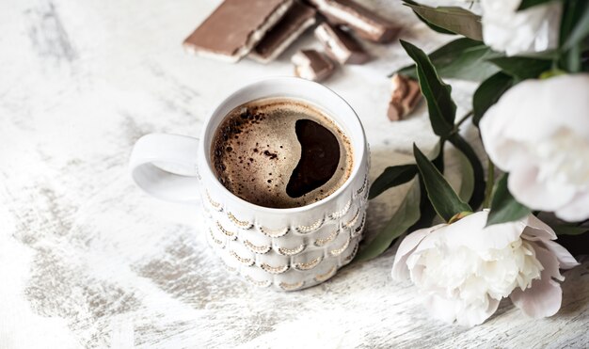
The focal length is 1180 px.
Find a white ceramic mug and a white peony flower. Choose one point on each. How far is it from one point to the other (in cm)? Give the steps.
White ceramic mug: at (256, 226), depth ≈ 59.8 cm
White peony flower: at (485, 267), depth ≈ 59.3 cm
Difference across the image ≈ 11.6 cm
Depth difference = 59.8 - 59.3 = 0.5 cm
Straight-line distance = √(difference across the image² + depth difference²) = √(11.6² + 0.5²) = 11.6 cm
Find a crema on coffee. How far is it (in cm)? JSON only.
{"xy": [280, 152], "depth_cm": 63.3}
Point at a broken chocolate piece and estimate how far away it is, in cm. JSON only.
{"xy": [341, 45], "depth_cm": 73.3}
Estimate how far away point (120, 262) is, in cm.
67.2
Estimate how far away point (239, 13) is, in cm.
74.1
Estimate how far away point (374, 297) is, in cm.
66.0
